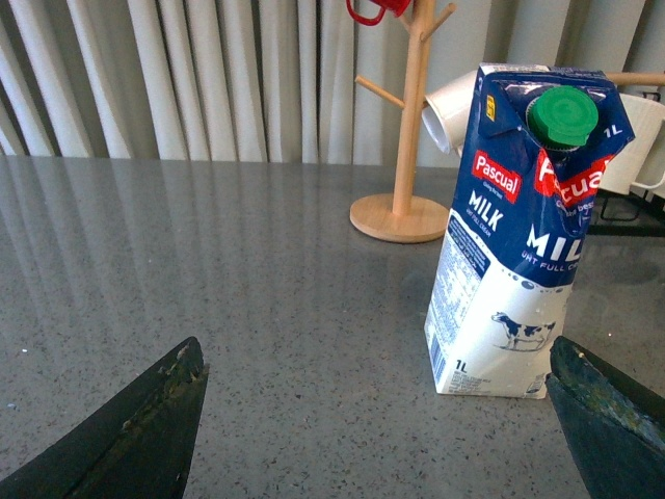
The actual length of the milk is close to 20.0 centimetres.
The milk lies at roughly 20.9 centimetres from the camera.
